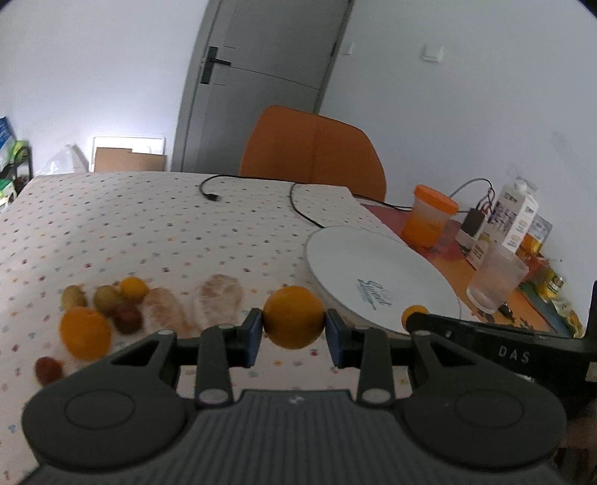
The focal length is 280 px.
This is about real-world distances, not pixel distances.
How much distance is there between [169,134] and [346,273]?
152.7 cm

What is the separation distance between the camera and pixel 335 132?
808 mm

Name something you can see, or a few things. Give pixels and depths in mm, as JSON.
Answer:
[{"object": "orange chair", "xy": [313, 149], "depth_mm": 795}, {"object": "large orange", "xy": [294, 317], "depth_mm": 138}, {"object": "white plate", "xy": [377, 276], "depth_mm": 359}, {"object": "worktop", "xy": [149, 224], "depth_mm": 321}, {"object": "grey door", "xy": [258, 90], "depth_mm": 1459}]

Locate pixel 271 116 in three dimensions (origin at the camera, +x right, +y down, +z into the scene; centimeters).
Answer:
(-6.9, -36.3, 69.5)

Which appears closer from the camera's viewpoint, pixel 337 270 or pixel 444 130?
pixel 337 270

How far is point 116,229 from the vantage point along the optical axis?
29.1 centimetres

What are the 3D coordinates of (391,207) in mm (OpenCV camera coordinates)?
(249, -113, 696)

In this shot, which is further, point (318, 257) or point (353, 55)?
point (353, 55)

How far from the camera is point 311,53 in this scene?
1.426 metres

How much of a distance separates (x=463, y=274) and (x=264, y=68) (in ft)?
5.061

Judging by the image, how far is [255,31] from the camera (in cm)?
122.6

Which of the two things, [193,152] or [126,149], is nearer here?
[126,149]

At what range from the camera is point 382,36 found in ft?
3.646

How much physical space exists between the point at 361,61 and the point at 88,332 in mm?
1677

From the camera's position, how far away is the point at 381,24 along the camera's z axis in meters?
1.096

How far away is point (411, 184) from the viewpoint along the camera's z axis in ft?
3.564

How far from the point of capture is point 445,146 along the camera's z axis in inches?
35.81

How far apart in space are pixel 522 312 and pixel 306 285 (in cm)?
47.8
